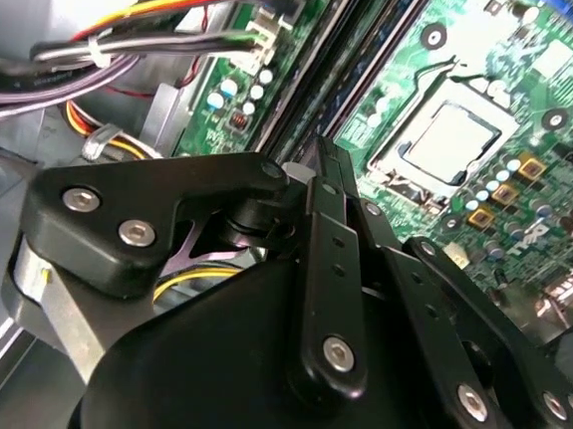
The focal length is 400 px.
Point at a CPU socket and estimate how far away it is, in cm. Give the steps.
Position in the image: (452, 125)
Opposite edges: (394, 191), (484, 93)
Span in pixels = √((484 - 394)² + (191 - 93)²) = 133 px
Real span ≈ 6.6 cm
Depth = focal length · real span / span in pixels = 400 · 6.6 / 133 = 19.8 cm
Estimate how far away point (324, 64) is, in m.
0.180
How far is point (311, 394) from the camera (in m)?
0.059
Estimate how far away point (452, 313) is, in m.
0.104
